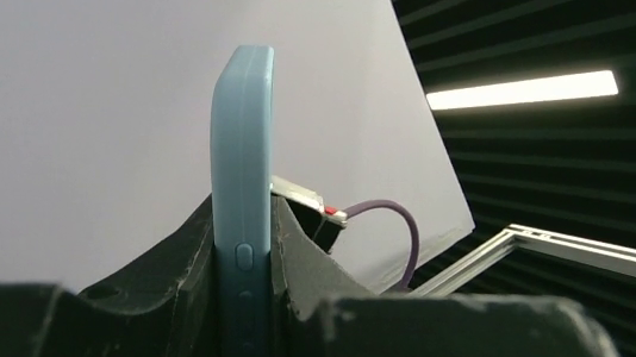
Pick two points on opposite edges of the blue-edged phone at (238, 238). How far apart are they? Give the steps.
Actual size ≈ 1.1 cm
Opposite edges: (215, 238), (270, 238)
Apparent size = 270 - 215 = 55 px
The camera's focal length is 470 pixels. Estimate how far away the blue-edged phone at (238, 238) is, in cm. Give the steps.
Distance = focal length × actual size / apparent size = 470 × 1.1 / 55 = 9.4 cm
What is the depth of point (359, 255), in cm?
94.7
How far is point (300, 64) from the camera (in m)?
0.88
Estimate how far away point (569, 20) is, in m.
1.96
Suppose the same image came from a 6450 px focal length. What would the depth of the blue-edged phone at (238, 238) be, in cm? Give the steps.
Distance = focal length × actual size / apparent size = 6450 × 1.1 / 55 = 129.0 cm
